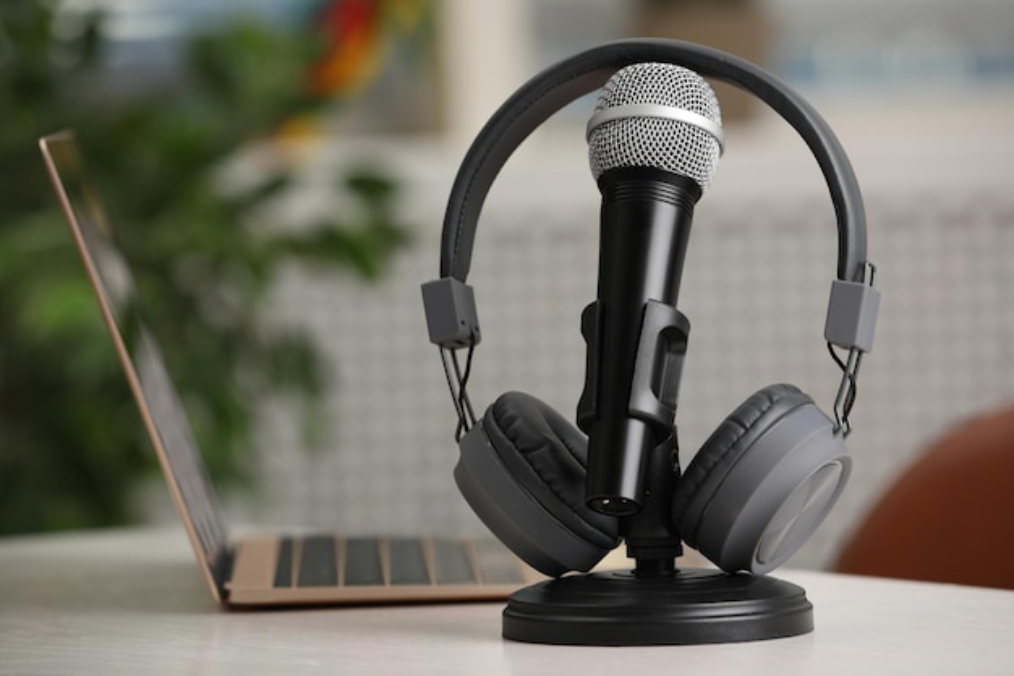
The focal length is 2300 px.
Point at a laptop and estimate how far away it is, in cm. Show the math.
Location: (195, 487)
Edges: (39, 141), (384, 598)
Span in pixels = sqrt((384 - 39)^2 + (598 - 141)^2) = 573 px
Real span: about 25.9 cm
Depth = focal length * real span / span in pixels = 2300 * 25.9 / 573 = 104.0 cm
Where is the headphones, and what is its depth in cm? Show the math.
Location: (739, 457)
Edges: (608, 44), (676, 550)
Span in pixels = sqrt((676 - 608)^2 + (550 - 44)^2) = 511 px
Real span: about 18.9 cm
Depth = focal length * real span / span in pixels = 2300 * 18.9 / 511 = 85.1 cm
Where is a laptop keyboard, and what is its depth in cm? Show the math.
Location: (394, 561)
Edges: (277, 561), (517, 564)
Span in pixels = sqrt((517 - 277)^2 + (564 - 561)^2) = 240 px
Real span: about 11.1 cm
Depth = focal length * real span / span in pixels = 2300 * 11.1 / 240 = 106.4 cm
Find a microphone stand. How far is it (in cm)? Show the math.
Location: (655, 548)
Edges: (651, 302), (658, 642)
Span in pixels = sqrt((658 - 651)^2 + (642 - 302)^2) = 340 px
Real span: about 12.2 cm
Depth = focal length * real span / span in pixels = 2300 * 12.2 / 340 = 82.5 cm
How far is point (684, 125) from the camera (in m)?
0.838
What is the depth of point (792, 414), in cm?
83.5
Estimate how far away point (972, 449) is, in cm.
135.6
